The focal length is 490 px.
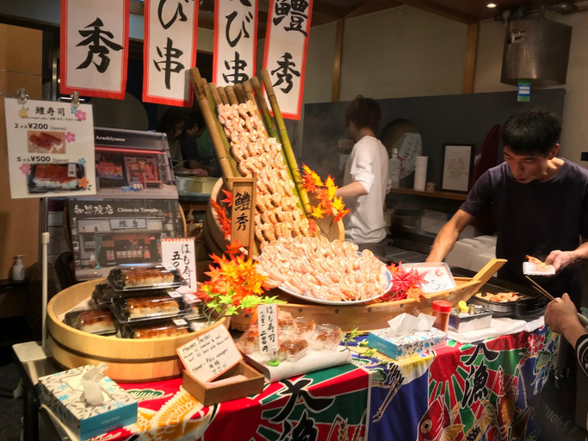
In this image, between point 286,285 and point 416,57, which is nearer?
point 286,285

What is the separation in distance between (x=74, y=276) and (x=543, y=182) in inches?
92.5

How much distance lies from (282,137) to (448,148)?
2.64m

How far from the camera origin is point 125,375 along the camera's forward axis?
4.62ft

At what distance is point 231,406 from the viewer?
134cm

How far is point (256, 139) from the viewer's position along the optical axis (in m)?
2.46

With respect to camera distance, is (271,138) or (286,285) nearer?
(286,285)

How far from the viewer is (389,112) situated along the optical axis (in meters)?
5.38

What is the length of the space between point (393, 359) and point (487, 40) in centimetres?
393

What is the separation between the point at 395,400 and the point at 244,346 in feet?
1.87

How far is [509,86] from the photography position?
4421 mm

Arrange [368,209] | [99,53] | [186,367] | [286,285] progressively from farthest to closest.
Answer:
[368,209]
[99,53]
[286,285]
[186,367]

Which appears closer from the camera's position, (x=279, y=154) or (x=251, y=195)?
(x=251, y=195)

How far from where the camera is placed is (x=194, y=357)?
1430mm

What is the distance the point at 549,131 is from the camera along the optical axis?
2357 millimetres

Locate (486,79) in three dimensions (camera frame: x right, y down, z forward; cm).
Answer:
(184, -134, 462)

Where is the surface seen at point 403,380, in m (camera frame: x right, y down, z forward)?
(0.38, 0.55, 1.69)

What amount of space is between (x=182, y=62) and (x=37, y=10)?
430 centimetres

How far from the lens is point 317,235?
2.42 metres

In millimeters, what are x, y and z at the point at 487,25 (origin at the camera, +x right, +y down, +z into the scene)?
(1834, -1846, 4593)

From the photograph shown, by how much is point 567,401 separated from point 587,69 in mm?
2823

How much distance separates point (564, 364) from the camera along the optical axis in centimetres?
233

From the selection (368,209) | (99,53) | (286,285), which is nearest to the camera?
(286,285)
